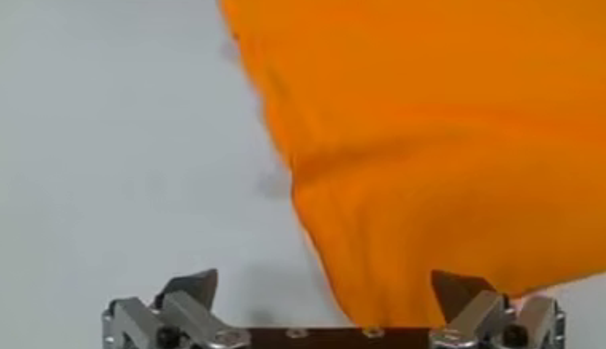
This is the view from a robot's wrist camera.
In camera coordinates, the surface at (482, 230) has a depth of 28.9 cm.
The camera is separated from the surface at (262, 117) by 37.2 cm.
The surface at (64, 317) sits 25.5 cm from the camera.
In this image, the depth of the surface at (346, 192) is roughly 30.7 cm.
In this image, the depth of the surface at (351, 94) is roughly 38.4 cm.
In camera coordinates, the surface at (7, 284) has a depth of 27.0 cm.
